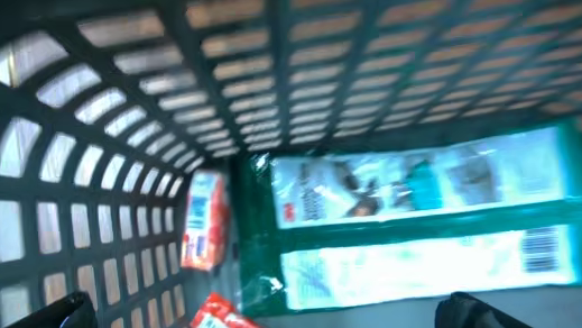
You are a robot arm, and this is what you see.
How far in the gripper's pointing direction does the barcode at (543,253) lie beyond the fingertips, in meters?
0.178m.
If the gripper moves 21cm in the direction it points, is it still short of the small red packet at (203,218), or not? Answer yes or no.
No.
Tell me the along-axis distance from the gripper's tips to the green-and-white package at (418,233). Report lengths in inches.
7.6in.
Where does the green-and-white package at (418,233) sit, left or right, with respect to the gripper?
Right.
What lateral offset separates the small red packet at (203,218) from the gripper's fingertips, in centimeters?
5.1cm to the left.
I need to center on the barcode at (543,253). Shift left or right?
Right.
